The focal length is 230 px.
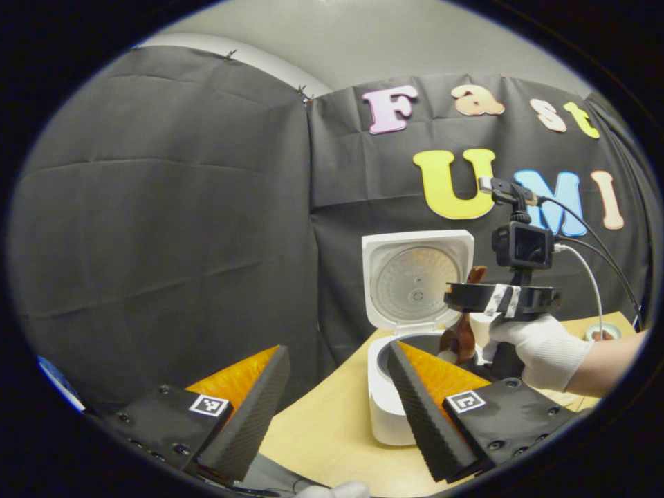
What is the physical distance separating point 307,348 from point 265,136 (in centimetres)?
116.4

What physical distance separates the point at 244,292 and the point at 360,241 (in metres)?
0.572

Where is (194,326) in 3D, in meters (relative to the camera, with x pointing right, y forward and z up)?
(-0.459, 0.585, -0.291)

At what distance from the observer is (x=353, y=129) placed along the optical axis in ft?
3.226

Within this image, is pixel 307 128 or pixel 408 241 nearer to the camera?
pixel 408 241

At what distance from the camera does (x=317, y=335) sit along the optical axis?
3.527 ft

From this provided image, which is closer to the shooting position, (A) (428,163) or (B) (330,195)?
(A) (428,163)

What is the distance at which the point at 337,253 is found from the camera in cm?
107.1

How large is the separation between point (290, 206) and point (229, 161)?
366 millimetres

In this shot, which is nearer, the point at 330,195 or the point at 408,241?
the point at 408,241

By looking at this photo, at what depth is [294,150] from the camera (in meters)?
1.004

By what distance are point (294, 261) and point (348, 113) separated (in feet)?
3.091

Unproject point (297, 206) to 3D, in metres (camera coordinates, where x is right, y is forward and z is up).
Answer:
(-0.165, 1.010, 0.227)

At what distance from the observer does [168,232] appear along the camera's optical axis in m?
0.542

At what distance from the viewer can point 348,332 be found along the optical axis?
43.99 inches

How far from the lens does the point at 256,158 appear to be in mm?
819

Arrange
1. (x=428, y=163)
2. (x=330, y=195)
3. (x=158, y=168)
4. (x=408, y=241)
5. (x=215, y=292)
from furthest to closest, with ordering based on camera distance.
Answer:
(x=330, y=195) → (x=428, y=163) → (x=215, y=292) → (x=158, y=168) → (x=408, y=241)

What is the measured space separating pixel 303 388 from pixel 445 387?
1.155m

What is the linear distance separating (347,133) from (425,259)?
0.899 metres

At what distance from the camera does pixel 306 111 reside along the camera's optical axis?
108.8 centimetres

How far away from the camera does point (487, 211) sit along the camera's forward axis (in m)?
0.726

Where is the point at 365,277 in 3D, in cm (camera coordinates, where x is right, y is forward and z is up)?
(7.3, 47.3, -7.1)

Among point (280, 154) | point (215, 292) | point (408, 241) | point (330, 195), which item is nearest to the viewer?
point (408, 241)
